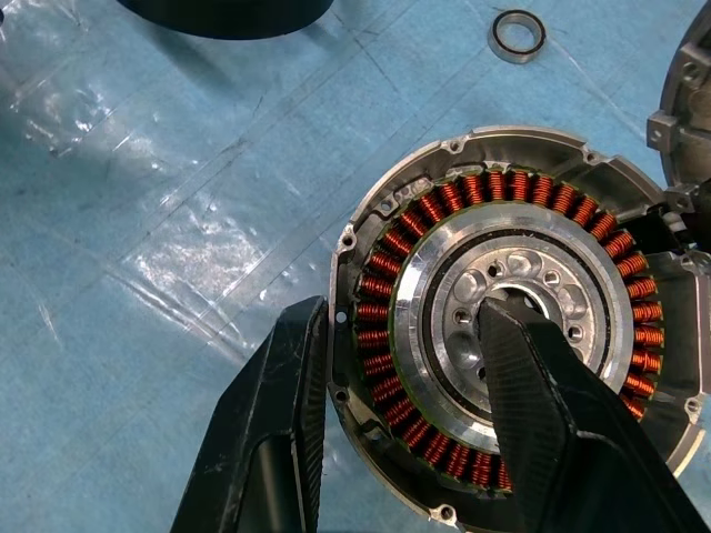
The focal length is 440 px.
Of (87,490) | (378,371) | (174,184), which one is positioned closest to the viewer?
(378,371)

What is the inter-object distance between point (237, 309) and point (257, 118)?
0.221 ft

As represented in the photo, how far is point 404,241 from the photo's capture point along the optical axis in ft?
0.344

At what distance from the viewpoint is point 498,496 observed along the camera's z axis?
0.098m

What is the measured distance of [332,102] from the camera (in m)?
0.155

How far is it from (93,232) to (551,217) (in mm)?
137

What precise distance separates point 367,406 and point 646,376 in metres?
0.067

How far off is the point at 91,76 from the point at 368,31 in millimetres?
102

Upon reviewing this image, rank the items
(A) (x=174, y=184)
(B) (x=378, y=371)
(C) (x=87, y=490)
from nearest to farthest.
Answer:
(B) (x=378, y=371)
(C) (x=87, y=490)
(A) (x=174, y=184)

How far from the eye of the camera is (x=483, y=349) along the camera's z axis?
10.0cm

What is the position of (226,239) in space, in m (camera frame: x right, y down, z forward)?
(-0.040, -0.010, 0.143)

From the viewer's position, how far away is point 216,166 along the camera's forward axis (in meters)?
0.149

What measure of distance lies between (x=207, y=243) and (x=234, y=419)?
9.0 centimetres

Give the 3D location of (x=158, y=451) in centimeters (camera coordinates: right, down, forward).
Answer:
(-5.6, 5.3, 12.8)

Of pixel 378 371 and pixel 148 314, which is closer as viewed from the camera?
pixel 378 371

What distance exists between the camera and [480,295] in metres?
0.103

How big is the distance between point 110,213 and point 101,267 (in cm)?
1.8

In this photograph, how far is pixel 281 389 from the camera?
0.216ft

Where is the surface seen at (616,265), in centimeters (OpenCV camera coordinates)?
(6.4, -0.1, 10.5)

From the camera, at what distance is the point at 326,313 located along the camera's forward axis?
0.321 ft

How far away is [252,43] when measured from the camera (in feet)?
0.525

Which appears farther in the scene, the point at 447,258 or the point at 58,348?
the point at 58,348
